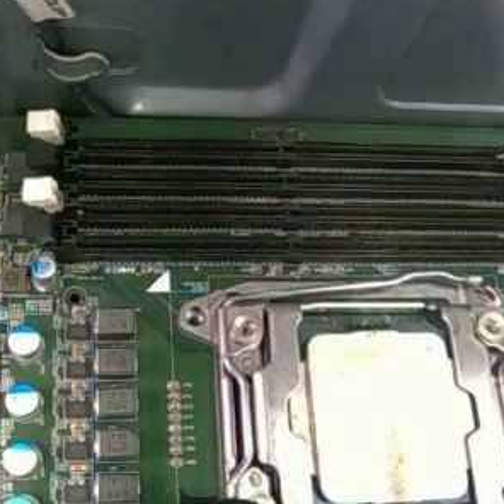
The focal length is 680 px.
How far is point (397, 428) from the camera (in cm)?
17.4
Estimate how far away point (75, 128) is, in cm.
18.8
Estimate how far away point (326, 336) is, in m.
0.180
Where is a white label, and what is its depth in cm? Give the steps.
Location: (46, 5)
Edges: (21, 6), (70, 6)
Apparent size = 70 - 21 = 49 px
Real size: about 1.2 cm
Distance = focal length * real size / apparent size = 680 * 1.2 / 49 = 16.7 cm
